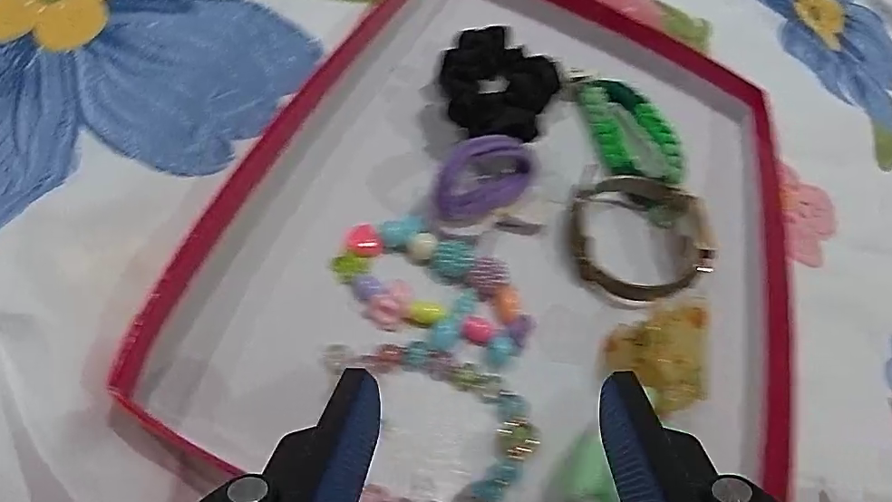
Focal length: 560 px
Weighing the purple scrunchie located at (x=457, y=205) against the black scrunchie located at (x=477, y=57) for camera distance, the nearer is the purple scrunchie.
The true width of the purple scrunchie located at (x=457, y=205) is 1.1 inches.
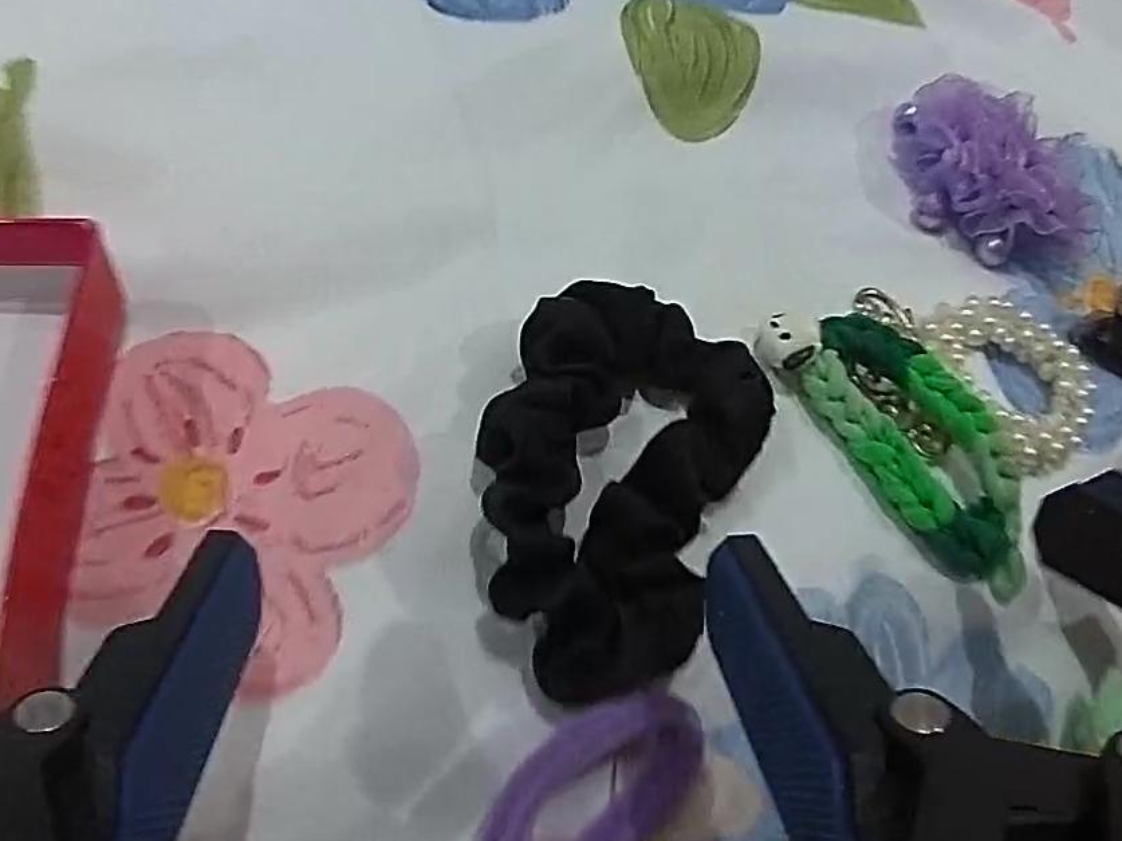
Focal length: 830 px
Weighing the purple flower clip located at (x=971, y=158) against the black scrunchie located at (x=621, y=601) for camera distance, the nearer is the black scrunchie.
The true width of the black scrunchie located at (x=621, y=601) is 1.8 inches.
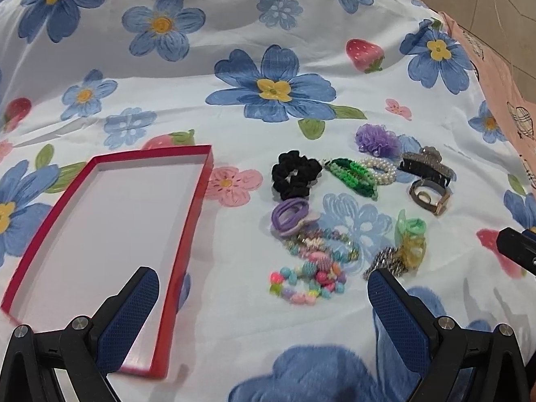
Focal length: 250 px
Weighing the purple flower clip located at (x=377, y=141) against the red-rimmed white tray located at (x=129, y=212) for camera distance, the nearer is the red-rimmed white tray.
